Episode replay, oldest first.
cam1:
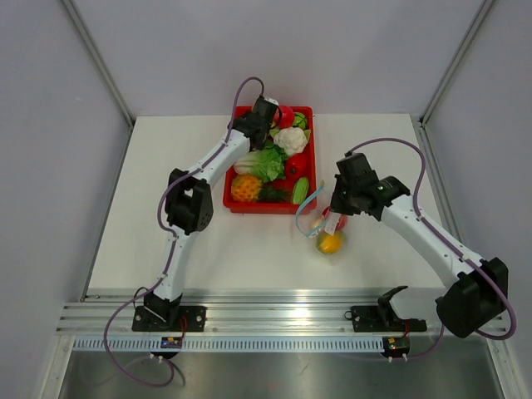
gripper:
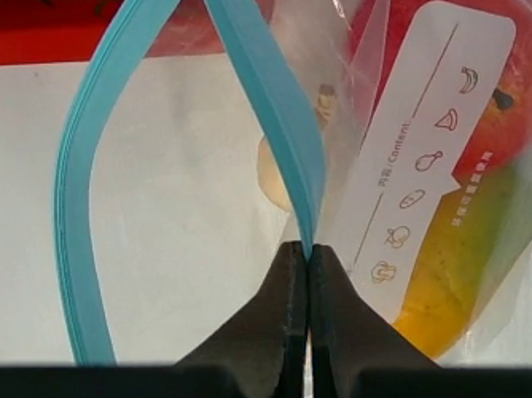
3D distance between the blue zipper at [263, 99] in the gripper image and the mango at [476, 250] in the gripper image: 5.2 inches
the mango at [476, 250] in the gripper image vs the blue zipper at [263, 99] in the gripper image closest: The blue zipper
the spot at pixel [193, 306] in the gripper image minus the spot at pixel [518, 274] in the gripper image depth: 2.7 inches
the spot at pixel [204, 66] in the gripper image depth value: 11.8 inches
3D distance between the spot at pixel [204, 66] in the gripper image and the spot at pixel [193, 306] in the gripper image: 5.3 inches
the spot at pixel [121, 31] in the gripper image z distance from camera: 5.9 inches
